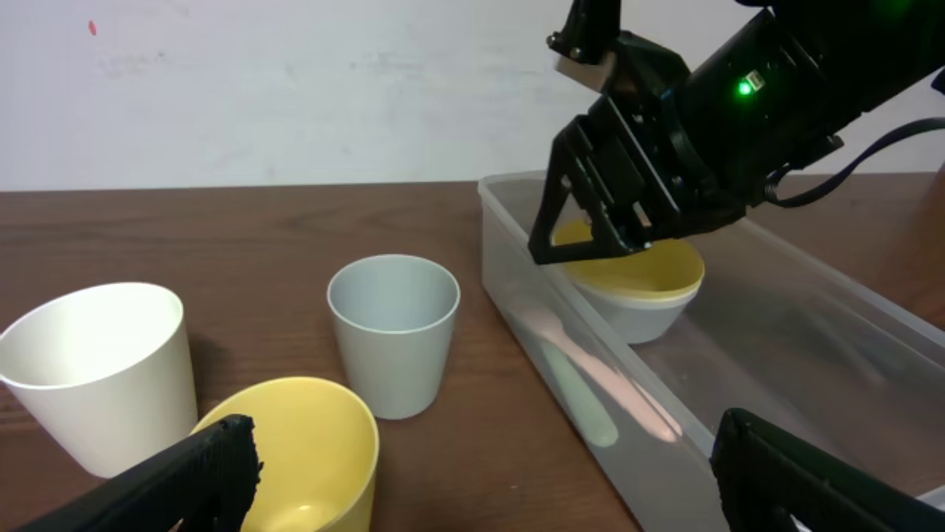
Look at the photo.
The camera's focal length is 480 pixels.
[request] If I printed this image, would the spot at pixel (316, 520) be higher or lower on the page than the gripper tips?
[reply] lower
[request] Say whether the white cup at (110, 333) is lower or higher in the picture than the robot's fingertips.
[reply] higher
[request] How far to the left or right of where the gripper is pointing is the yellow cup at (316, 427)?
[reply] 3.0 in to the left
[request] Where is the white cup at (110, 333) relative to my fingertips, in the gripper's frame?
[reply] 8.2 in to the left / 3.2 in down / 6.1 in forward
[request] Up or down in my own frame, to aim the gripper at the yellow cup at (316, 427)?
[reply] down
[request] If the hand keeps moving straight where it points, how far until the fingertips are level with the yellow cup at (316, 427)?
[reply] 4.0 in
